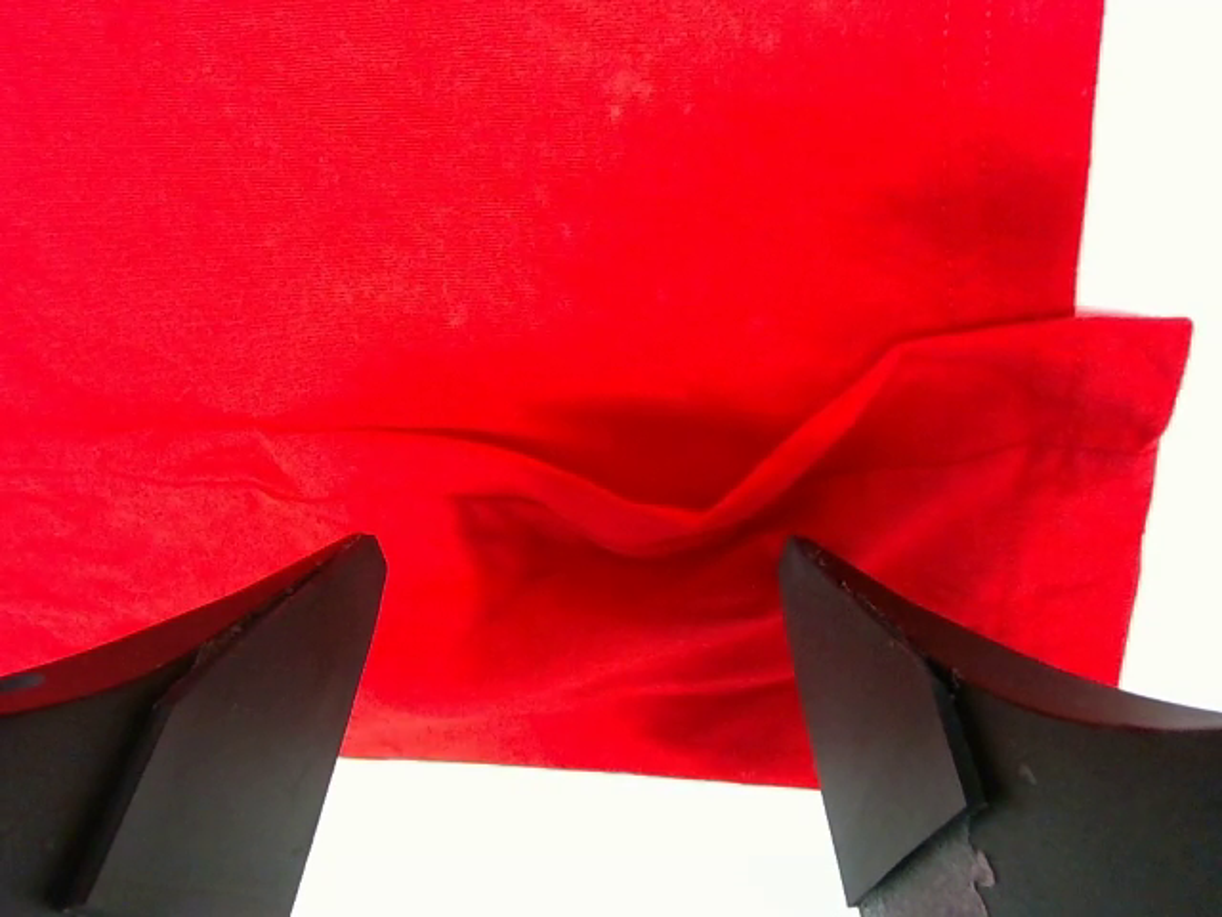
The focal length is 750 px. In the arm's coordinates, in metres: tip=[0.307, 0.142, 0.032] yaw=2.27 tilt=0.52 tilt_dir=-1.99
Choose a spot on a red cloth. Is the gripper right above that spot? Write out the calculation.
Red cloth: at (579, 300)
Going straight down, the gripper lands at: (592, 530)
Gap right in the picture ≈ -0.005 m
Gap up in the picture ≈ 0.046 m
Picture right, in the arm's axes = (cos(yaw), sin(yaw)) = (cos(2.27), sin(2.27)) = (-0.644, 0.765)
Picture up, in the arm's axes = (-sin(yaw), cos(yaw)) = (-0.765, -0.644)
Move = gap right × picture right + gap up × picture up = -0.005 × (-0.644, 0.765) + 0.046 × (-0.765, -0.644) = (-0.032, -0.033) m
New position = tip + move = (0.307, 0.142) + (-0.032, -0.033) = (0.275, 0.109) m
Distance to move = √((-0.032)² + (-0.033)²) = 0.046 m
Lined up (within 0.02 m)? 0.046 ≥ 0.02, so no
